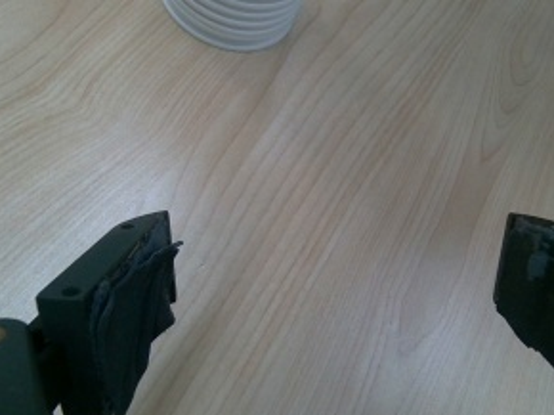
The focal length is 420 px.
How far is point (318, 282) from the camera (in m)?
0.183
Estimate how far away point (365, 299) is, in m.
0.187
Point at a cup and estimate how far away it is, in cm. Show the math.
Location: (235, 23)
Endpoints: (180, 25), (291, 25)
Size in the image = 291 - 180 = 111 px
Physical size ≈ 5.5 cm
Depth = focal length × physical size / size in the image = 420 × 5.5 / 111 = 20.8 cm
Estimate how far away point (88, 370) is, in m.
0.058
